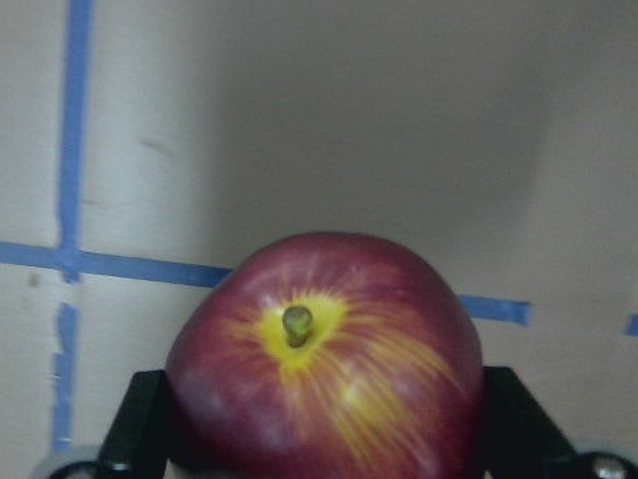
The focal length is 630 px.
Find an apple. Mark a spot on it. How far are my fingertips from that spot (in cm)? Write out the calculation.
Where the fingertips would meet: pixel (319, 392), depth ≈ 16.0 cm
Apple: pixel (326, 371), depth ≈ 12.0 cm
Ahead = object depth - fingertip depth = 12.0 - 16.0 = -4.0 cm
Right of the fingertips ≈ -0.2 cm
Down from the fingertips ≈ -1.9 cm
Total distance = √(ahead² + right² + down²) = √((-4.0)² + (-0.2)² + (-1.9)²) = 4.4 cm
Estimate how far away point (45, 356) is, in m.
0.28
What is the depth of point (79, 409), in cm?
29.1
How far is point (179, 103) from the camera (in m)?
0.25
